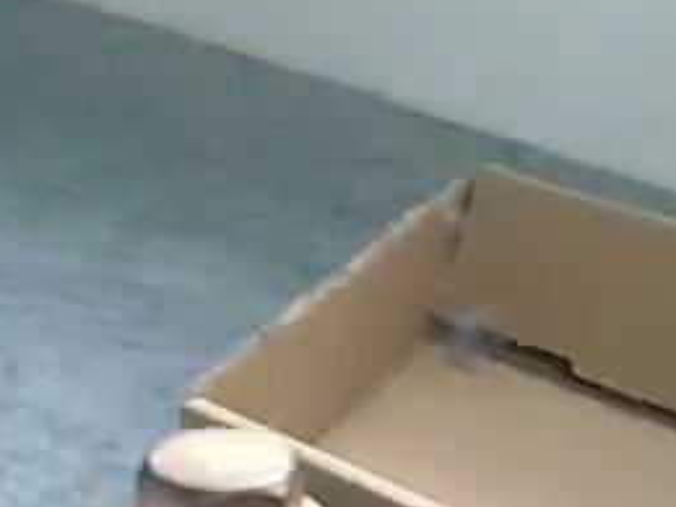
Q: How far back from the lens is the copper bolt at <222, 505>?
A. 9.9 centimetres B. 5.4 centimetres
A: A.
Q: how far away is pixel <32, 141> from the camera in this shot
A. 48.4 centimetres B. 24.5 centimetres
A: A.
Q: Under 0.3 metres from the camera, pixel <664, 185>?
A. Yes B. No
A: B.
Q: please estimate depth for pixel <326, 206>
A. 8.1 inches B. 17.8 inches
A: B.
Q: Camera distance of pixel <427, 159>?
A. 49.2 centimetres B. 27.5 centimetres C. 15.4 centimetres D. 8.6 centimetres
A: A.
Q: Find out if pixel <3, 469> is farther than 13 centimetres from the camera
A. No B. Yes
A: B.
